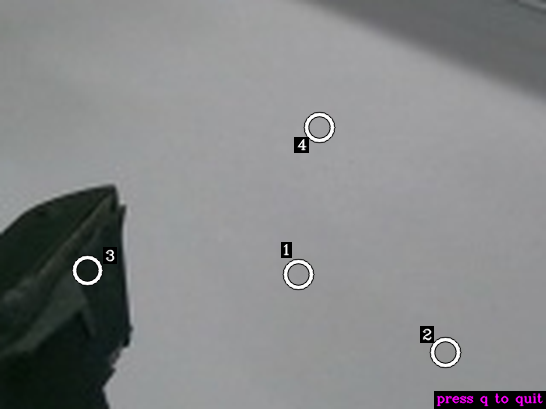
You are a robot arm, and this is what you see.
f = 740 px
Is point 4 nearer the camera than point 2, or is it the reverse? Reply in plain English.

Checking point 4 against point 2, the one with less depth is point 2.

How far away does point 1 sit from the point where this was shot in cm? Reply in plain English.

Point 1 sits 24.7 cm from the camera.

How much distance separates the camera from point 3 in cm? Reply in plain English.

The camera sees point 3 at a depth of 8.4 cm.

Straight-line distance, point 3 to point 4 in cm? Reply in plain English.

In the real scene, point 3 and point 4 are separated by 20.9 cm, point to point.

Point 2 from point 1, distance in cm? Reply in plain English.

In the real scene, point 2 and point 1 are separated by 5.6 cm, point to point.

